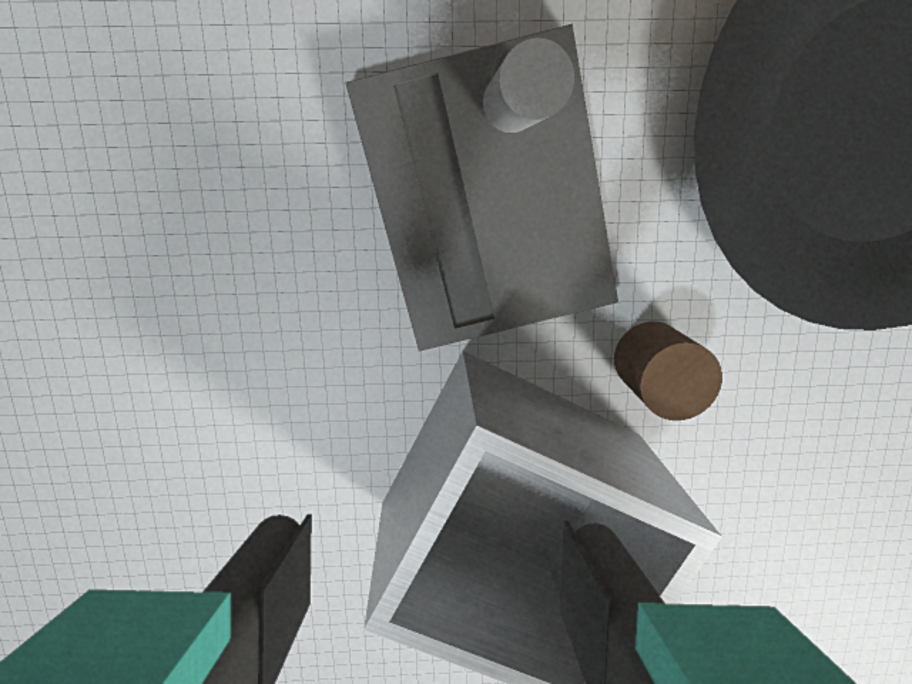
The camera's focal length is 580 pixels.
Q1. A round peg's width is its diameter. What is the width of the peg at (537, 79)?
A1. Approx. 23 millimeters.

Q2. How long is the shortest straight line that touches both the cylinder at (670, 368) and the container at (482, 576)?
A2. Approx. 20 millimeters.

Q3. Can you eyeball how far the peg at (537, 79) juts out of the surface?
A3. Approx. 59 millimeters.

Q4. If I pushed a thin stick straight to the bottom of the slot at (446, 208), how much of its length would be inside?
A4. Approx. 4 millimeters.

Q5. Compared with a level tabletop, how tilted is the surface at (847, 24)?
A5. Approx. 0 deg.

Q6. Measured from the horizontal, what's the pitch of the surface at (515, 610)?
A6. Approx. 90 deg.

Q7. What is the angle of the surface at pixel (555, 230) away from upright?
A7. Approx. 90 deg.

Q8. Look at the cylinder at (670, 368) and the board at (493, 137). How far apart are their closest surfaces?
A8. Approx. 19 millimeters.

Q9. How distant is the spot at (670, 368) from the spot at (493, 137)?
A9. Approx. 122 millimeters.

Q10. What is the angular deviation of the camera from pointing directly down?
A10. Approx. 16 deg.

